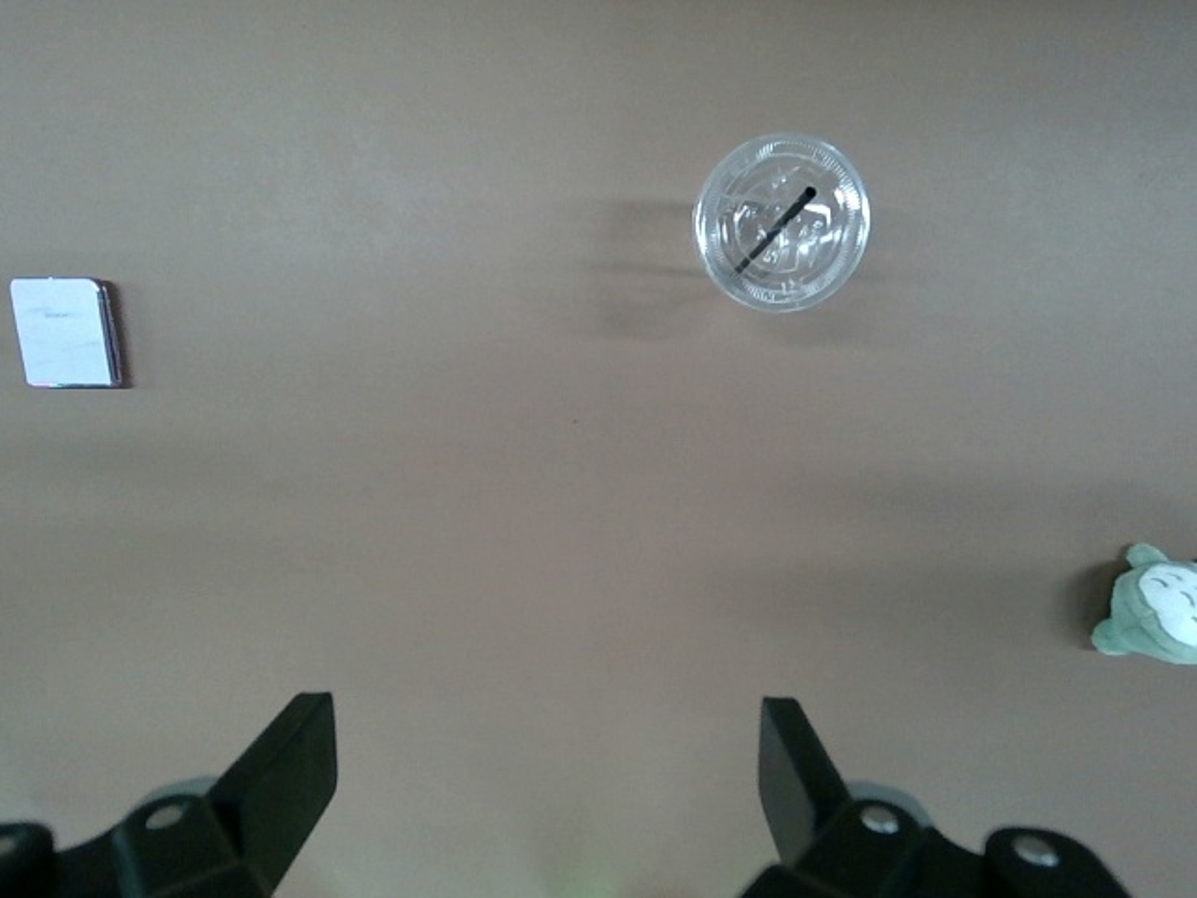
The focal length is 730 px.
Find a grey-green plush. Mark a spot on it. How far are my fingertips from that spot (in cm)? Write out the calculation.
Where the fingertips would meet: pixel (555, 715), depth: about 16.4 cm
Grey-green plush: pixel (1151, 608), depth: about 53.7 cm
Forward = object depth - fingertip depth = 53.7 - 16.4 = 37.3 cm
Right of the fingertips: about 42.2 cm
Down from the fingertips: about 5.8 cm
Distance = sqrt(forward^2 + right^2 + down^2) = sqrt(37.3^2 + 42.2^2 + 5.8^2) = 56.6 cm
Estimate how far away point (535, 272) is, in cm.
56.4
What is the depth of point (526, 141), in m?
0.543
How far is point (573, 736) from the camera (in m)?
0.647
